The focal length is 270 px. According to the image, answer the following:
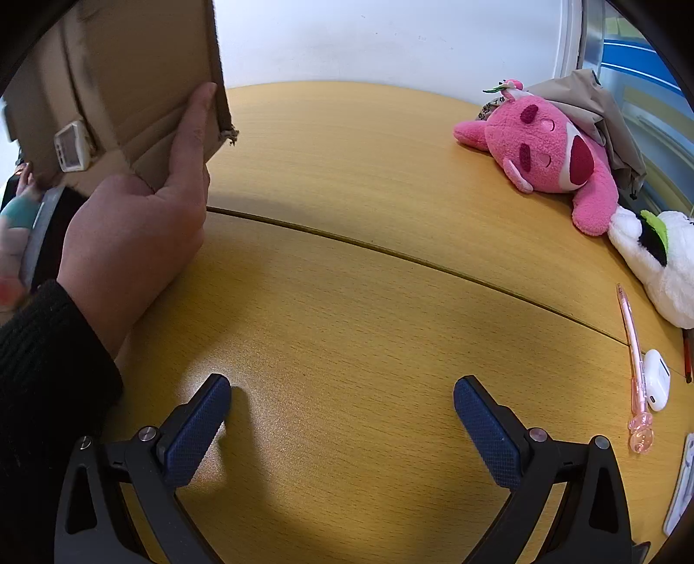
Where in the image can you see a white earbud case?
[657, 380]

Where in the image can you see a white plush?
(659, 255)

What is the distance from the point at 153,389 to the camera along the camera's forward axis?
4.41 inches

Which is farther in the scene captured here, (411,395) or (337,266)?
(337,266)

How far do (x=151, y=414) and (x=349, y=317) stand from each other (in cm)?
12.2

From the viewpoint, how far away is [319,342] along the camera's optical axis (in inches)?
5.18

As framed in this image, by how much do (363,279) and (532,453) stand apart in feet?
0.408

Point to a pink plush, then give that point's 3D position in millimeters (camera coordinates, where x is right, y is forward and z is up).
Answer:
[547, 148], at (205, 175, 152)

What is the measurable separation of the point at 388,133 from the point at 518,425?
359mm

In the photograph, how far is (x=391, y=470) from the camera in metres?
0.095

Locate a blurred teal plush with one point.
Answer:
(20, 212)

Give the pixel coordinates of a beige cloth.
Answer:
(608, 113)

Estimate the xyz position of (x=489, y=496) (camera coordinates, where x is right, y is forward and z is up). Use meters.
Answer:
(0.067, 0.083, -0.090)

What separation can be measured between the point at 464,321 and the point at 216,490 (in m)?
0.153

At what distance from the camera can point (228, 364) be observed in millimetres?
124

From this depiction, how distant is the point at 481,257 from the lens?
16.7cm

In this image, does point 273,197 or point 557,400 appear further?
point 273,197

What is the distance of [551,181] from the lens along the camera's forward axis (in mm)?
199

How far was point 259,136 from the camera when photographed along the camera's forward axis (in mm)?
303

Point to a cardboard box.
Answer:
[130, 82]

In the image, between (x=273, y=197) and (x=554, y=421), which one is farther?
(x=273, y=197)

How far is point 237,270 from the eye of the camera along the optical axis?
160mm

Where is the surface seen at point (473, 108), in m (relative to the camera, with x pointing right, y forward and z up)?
(0.347, 0.511, 0.509)
